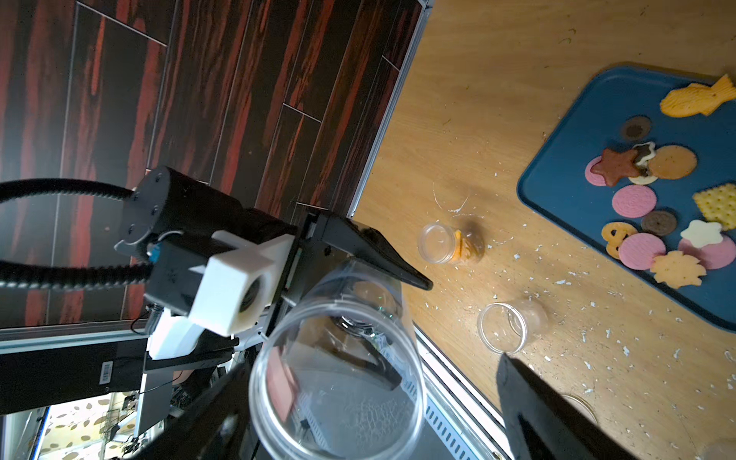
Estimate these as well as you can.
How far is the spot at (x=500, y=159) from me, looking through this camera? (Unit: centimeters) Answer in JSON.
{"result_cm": 49.4}

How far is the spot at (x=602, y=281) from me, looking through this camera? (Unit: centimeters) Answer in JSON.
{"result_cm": 36.8}

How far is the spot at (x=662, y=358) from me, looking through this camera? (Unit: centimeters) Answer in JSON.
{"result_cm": 31.9}

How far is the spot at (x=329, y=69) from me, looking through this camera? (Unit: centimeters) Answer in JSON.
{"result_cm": 66.7}

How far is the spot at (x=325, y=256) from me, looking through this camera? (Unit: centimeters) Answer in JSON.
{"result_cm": 18.9}

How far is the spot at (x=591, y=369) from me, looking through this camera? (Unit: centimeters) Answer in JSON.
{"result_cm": 36.6}

